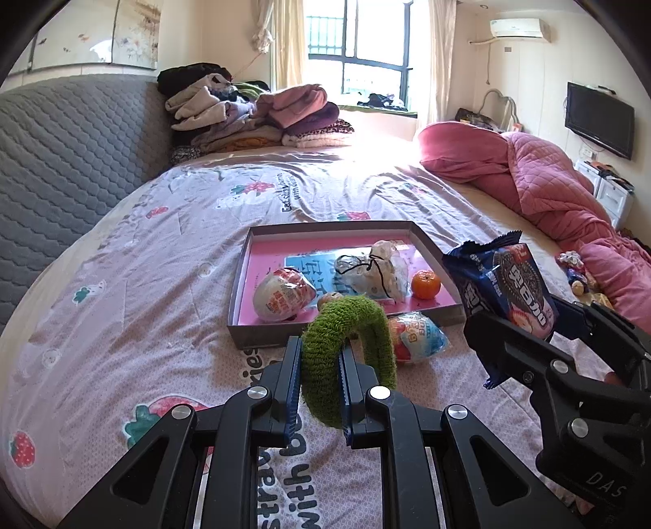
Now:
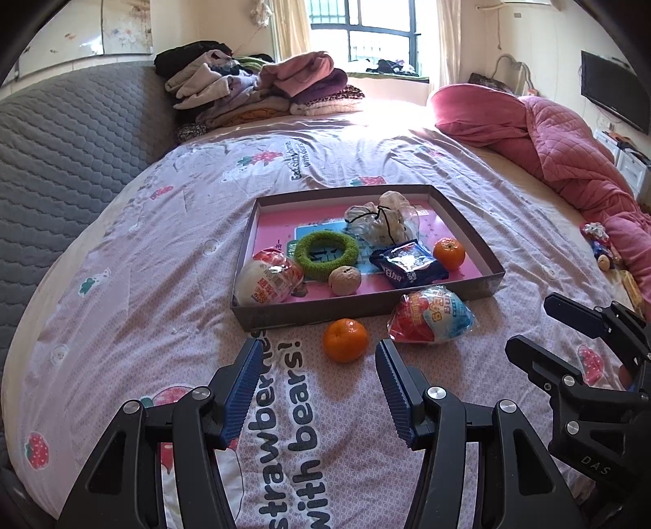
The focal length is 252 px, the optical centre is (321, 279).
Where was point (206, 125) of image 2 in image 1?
[200, 149]
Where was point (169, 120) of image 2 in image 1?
[166, 139]
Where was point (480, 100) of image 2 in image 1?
[464, 137]
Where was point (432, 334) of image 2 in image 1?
[408, 353]
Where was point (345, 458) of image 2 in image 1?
[331, 463]
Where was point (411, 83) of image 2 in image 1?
[400, 117]
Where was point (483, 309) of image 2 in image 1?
[456, 333]
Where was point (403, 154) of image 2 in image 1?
[387, 191]
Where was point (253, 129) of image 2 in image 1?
[246, 157]
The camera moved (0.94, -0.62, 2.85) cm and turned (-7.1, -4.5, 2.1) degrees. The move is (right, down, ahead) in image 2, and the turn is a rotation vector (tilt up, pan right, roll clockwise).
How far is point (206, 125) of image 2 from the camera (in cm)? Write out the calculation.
Same point in image 1: (200, 149)
Lens distortion: too large to triangulate
Depth ≈ 100.5 cm
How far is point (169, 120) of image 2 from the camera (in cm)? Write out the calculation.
Same point in image 1: (166, 139)
Lens distortion: too large to triangulate
Depth ≈ 89.8 cm
